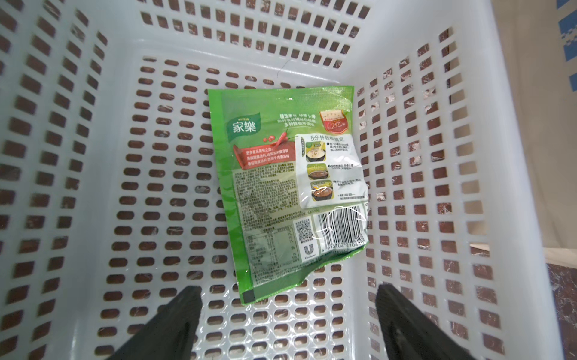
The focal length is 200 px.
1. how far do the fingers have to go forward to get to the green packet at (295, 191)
Close to 71 millimetres.
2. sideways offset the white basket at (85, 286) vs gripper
124 millimetres left or so.
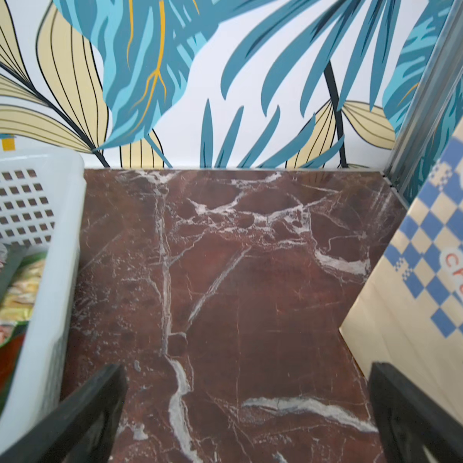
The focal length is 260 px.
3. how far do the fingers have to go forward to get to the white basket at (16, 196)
Close to 186 millimetres.
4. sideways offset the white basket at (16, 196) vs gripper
236 millimetres left or so.
